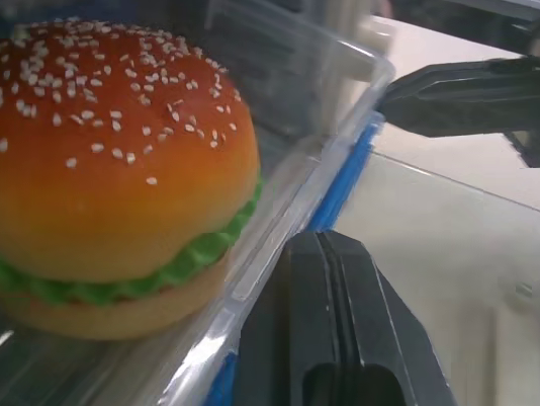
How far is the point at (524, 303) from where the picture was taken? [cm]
Looks like 20.3 cm.
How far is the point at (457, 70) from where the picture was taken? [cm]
Looks like 18.0 cm.
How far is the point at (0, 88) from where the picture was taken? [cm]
Looks like 12.3 cm.
